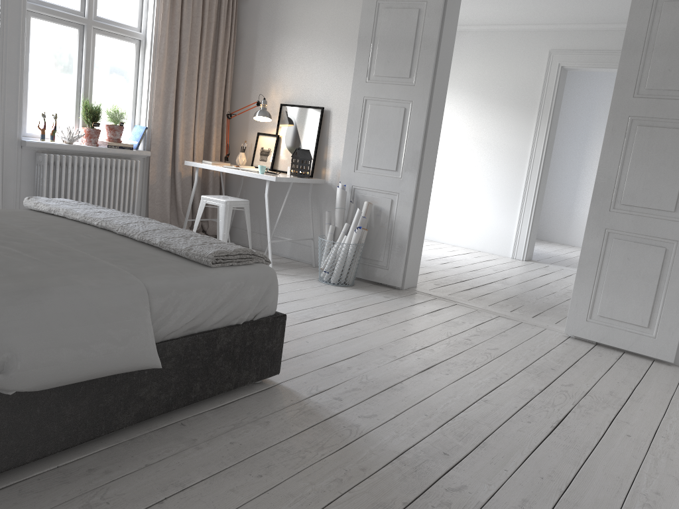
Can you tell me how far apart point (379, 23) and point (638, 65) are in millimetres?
1926

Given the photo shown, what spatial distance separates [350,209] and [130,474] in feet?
10.7

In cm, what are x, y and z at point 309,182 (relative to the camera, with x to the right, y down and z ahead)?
(-25, -59, 497)

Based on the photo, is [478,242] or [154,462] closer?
[154,462]

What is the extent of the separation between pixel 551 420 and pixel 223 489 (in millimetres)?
1527

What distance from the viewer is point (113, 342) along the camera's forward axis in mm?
1782

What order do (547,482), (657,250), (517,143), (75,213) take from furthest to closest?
(517,143), (657,250), (75,213), (547,482)

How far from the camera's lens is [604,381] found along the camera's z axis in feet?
10.5

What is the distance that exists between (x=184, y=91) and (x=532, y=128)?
4.15m

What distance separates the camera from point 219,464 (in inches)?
75.2

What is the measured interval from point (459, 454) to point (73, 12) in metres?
4.32

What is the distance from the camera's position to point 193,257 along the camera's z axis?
7.61 ft

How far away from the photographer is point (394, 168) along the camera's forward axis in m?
4.67

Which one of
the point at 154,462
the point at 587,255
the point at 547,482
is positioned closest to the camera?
the point at 154,462

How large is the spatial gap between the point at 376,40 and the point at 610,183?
209 cm

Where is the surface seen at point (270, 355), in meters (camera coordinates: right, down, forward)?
(-0.30, 0.45, 2.55)

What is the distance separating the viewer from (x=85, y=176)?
4.67m

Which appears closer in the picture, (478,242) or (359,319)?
(359,319)

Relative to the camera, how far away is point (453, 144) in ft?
25.2

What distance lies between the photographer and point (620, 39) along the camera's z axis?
6473 millimetres

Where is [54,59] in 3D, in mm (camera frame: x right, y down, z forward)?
(-2195, -1484, 4532)

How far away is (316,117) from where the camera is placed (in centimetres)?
513

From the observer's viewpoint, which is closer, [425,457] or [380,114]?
[425,457]
